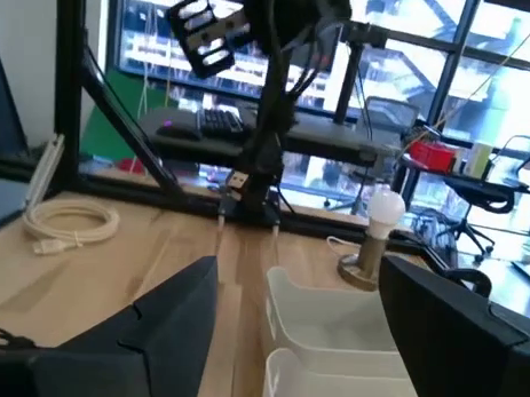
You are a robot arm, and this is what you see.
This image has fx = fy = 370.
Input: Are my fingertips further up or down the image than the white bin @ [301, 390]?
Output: up
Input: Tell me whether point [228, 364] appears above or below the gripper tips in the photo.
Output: below
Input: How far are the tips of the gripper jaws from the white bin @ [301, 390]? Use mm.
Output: 262 millimetres
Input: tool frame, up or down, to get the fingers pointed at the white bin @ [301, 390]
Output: down
